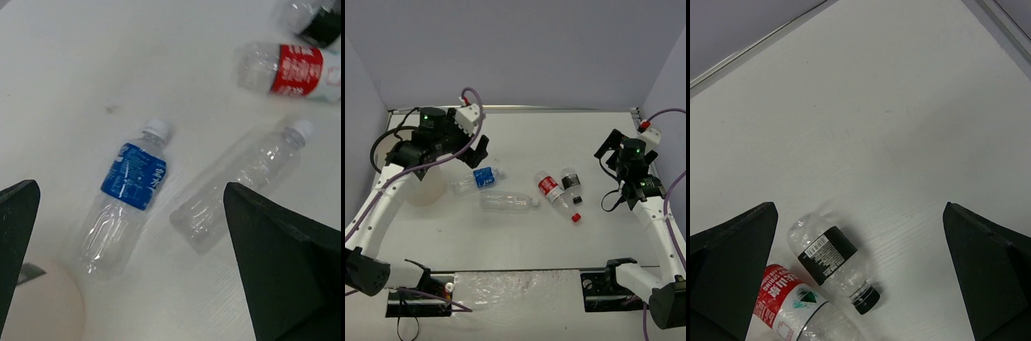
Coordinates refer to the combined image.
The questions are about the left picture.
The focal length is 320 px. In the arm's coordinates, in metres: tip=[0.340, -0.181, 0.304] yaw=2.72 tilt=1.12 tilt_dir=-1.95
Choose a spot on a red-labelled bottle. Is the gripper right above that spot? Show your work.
Red-labelled bottle: pixel (313, 73)
Where the gripper would land: (156, 215)
Gap right in the image: about 0.196 m
Gap up in the image: about 0.167 m
Image right, in the arm's axes = (cos(yaw), sin(yaw)) = (cos(2.72), sin(2.72)) = (-0.912, 0.409)
Image up, in the arm's axes = (-sin(yaw), cos(yaw)) = (-0.409, -0.912)
Move = gap right * image right + gap up * image up = 0.196 * (-0.912, 0.409) + 0.167 * (-0.409, -0.912) = (-0.247, -0.072) m
Target = tip + move = (0.340, -0.181) + (-0.247, -0.072) = (0.093, -0.253) m
Distance to move = sqrt((-0.247)^2 + (-0.072)^2) = 0.257 m
Lined up (within 0.02 m)? 0.257 >= 0.02, so no
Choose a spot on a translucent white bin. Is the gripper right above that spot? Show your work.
Translucent white bin: pixel (46, 310)
Where the gripper would land: (156, 215)
Gap right in the image: about -0.141 m
Gap up in the image: about -0.121 m
Image right, in the arm's axes = (cos(yaw), sin(yaw)) = (cos(2.72), sin(2.72)) = (-0.912, 0.409)
Image up, in the arm's axes = (-sin(yaw), cos(yaw)) = (-0.409, -0.912)
Move = gap right * image right + gap up * image up = -0.141 * (-0.912, 0.409) + (-0.121) * (-0.409, -0.912) = (0.178, 0.053) m
Target = tip + move = (0.340, -0.181) + (0.178, 0.053) = (0.518, -0.128) m
Distance to move = sqrt(0.178^2 + 0.053^2) = 0.186 m
Lined up (within 0.02 m)? 0.186 >= 0.02, so no
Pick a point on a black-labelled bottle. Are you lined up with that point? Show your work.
Black-labelled bottle: pixel (326, 22)
Where the gripper would land: (156, 215)
Gap right in the image: about 0.221 m
Gap up in the image: about 0.237 m
Image right, in the arm's axes = (cos(yaw), sin(yaw)) = (cos(2.72), sin(2.72)) = (-0.912, 0.409)
Image up, in the arm's axes = (-sin(yaw), cos(yaw)) = (-0.409, -0.912)
Move = gap right * image right + gap up * image up = 0.221 * (-0.912, 0.409) + 0.237 * (-0.409, -0.912) = (-0.298, -0.126) m
Target = tip + move = (0.340, -0.181) + (-0.298, -0.126) = (0.042, -0.307) m
Distance to move = sqrt((-0.298)^2 + (-0.126)^2) = 0.324 m
Lined up (within 0.02 m)? 0.324 >= 0.02, so no
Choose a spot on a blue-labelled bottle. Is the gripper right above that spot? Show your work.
Blue-labelled bottle: pixel (134, 184)
Where the gripper would land: (156, 215)
Gap right in the image: about -0.023 m
Gap up in the image: about 0.035 m
Image right, in the arm's axes = (cos(yaw), sin(yaw)) = (cos(2.72), sin(2.72)) = (-0.912, 0.409)
Image up, in the arm's axes = (-sin(yaw), cos(yaw)) = (-0.409, -0.912)
Move = gap right * image right + gap up * image up = -0.023 * (-0.912, 0.409) + 0.035 * (-0.409, -0.912) = (0.007, -0.041) m
Target = tip + move = (0.340, -0.181) + (0.007, -0.041) = (0.347, -0.222) m
Distance to move = sqrt(0.007^2 + (-0.041)^2) = 0.042 m
Lined up (within 0.02 m)? 0.042 >= 0.02, so no
